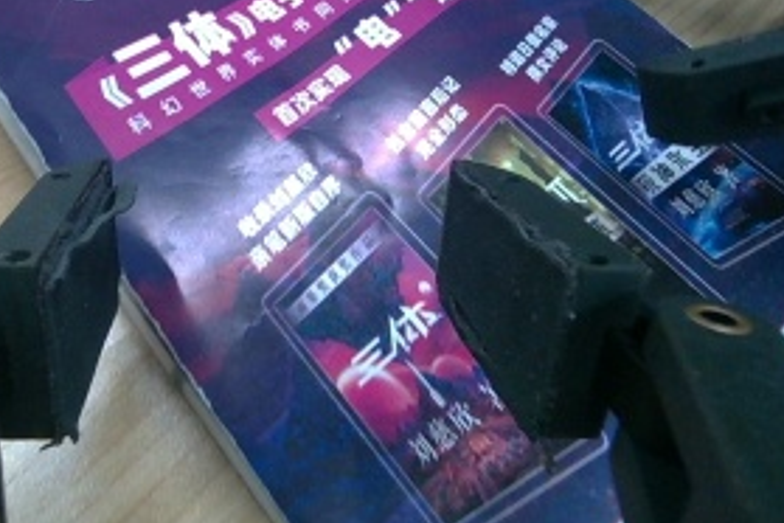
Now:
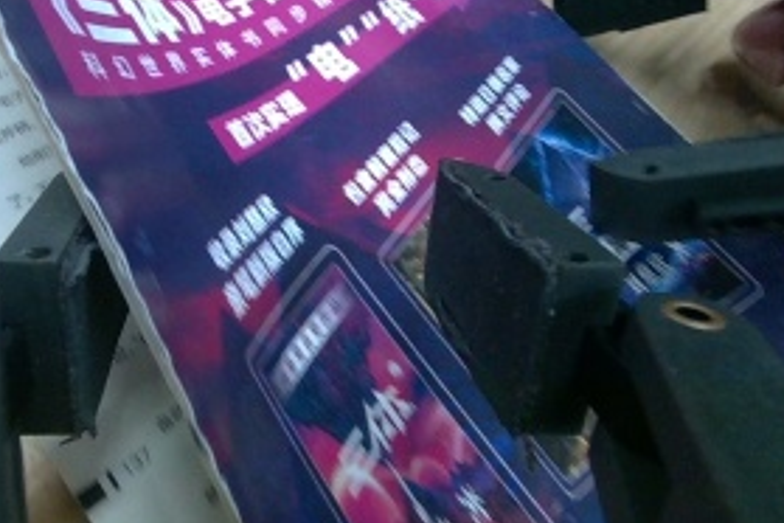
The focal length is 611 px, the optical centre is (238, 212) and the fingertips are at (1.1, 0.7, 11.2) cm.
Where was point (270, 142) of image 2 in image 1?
[314, 114]
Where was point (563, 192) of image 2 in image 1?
[605, 129]
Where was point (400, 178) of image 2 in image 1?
[441, 125]
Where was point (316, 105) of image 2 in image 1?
[361, 72]
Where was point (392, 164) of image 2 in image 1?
[433, 114]
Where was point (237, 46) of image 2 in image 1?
[287, 36]
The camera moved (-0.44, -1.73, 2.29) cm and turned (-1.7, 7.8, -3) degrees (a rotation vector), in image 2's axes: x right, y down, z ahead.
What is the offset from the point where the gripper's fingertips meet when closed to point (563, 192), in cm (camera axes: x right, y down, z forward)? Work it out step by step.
In image 1: (605, 129)
Lens distortion: small
Without the rotation = (605, 129) rotated by (1.7, -7.8, 3) degrees = (505, 133)
Parallax in y = 133 - 192 = -59 px
Pixels from centre = 133 - 212 = -79 px
Depth = (focal length * move down - pixels from centre * move ahead) / parallax = (611 * (-1.73) - (-79) * 2.29) / (-59) = (-1057.03 - (-180.91)) / (-59) = -876.12 / (-59) = 14.8 cm
Right of the camera = (x - centre x) * depth / focal length = (563 - 238) * 14.8 / 611 = 7.9 cm
Down from the camera = (y - centre y) * depth / focal length = (192 - 212) * 14.8 / 611 = -0.5 cm
Offset = (right, down, depth) - fingertips = (7.9, -0.5, 14.8) - (1.1, 0.7, 11.2) = (6.8, -1.2, 3.6) cm
Between the fingers? no
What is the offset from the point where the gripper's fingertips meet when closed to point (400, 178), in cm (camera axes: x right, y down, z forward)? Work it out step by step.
In image 1: (441, 125)
Lens distortion: small
Without the rotation = (441, 125) rotated by (1.7, -7.8, 3) degrees = (357, 118)
Parallax in y = 118 - 178 = -60 px
Pixels from centre = 118 - 212 = -94 px
Depth = (focal length * move down - pixels from centre * move ahead) / parallax = (611 * (-1.73) - (-94) * 2.29) / (-60) = (-1057.03 - (-215.26)) / (-60) = -841.77 / (-60) = 14.0 cm
Right of the camera = (x - centre x) * depth / focal length = (400 - 238) * 14.0 / 611 = 3.7 cm
Down from the camera = (y - centre y) * depth / focal length = (178 - 212) * 14.0 / 611 = -0.8 cm
Offset = (right, down, depth) - fingertips = (3.7, -0.8, 14.0) - (1.1, 0.7, 11.2) = (2.6, -1.5, 2.8) cm
Between the fingers? no
